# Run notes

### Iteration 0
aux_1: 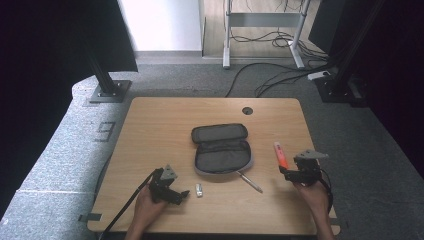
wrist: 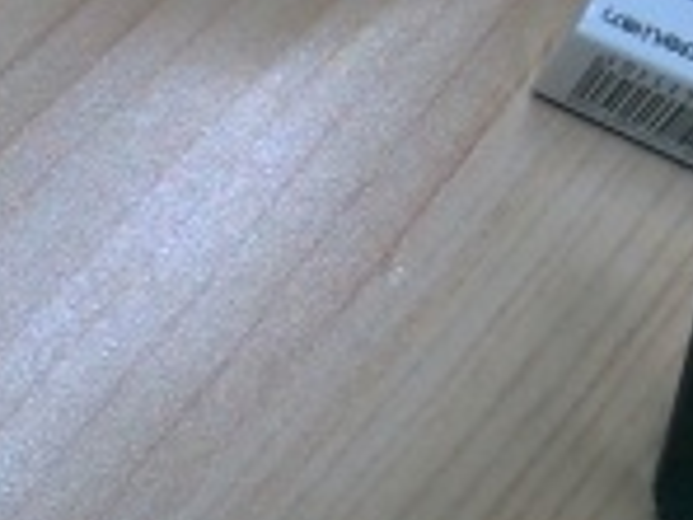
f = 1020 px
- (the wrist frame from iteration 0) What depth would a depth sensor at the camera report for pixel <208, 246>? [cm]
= 10.6

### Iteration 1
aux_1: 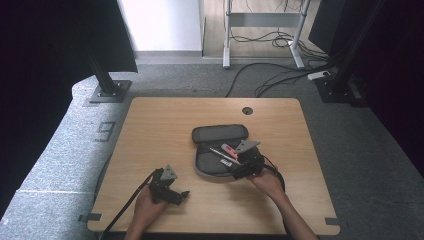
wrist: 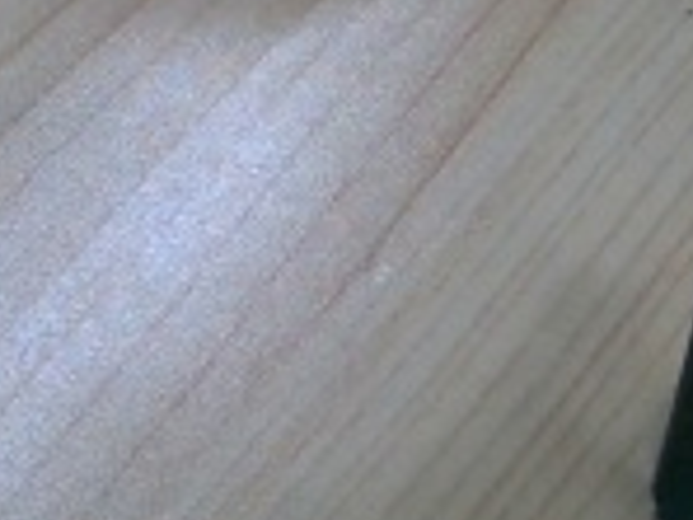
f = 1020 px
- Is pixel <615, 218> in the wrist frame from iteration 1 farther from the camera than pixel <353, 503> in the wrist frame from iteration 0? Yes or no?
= Yes
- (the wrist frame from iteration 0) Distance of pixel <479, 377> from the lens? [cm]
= 10.6
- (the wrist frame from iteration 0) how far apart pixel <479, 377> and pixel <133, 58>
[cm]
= 5.1
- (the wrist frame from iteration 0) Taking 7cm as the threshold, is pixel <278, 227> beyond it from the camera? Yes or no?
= Yes
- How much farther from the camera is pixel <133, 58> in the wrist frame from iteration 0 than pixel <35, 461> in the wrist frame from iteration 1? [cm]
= 2.3
